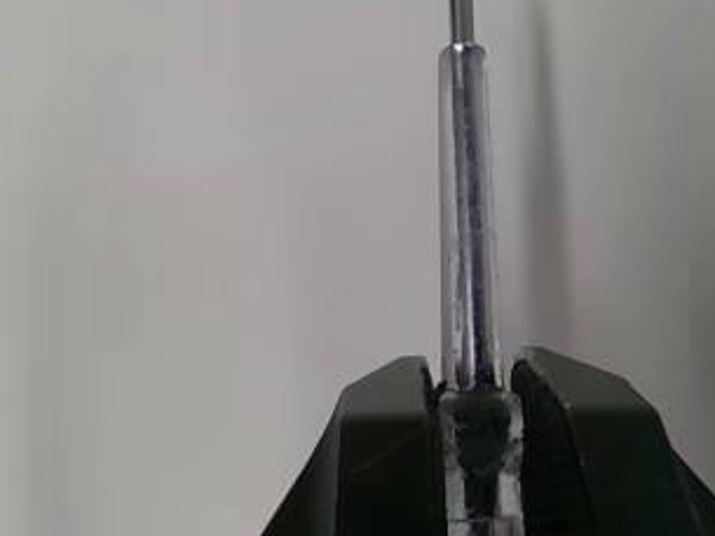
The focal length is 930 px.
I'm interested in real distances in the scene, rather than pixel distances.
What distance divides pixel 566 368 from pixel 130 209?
0.077 m

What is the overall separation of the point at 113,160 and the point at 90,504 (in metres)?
0.052

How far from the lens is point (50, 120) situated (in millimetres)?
146

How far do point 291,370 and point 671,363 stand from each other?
0.055 m

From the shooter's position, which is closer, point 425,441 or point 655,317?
point 425,441

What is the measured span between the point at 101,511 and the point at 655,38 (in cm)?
11.0

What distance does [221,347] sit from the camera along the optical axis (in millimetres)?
135

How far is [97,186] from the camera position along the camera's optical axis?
0.468 ft

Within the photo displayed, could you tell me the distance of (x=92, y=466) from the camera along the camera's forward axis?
131 millimetres

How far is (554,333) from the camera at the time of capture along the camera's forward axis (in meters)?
0.135

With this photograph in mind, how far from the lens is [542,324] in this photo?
0.443ft

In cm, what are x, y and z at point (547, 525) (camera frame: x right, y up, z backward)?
(1.7, -2.3, -8.0)

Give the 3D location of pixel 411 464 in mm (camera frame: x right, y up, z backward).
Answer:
(4, -16, -73)

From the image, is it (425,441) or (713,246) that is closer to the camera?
(425,441)

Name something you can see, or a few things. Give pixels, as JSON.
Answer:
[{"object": "screwdriver", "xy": [458, 108]}]

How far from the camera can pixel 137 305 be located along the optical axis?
13.7cm

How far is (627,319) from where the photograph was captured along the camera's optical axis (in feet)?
0.443
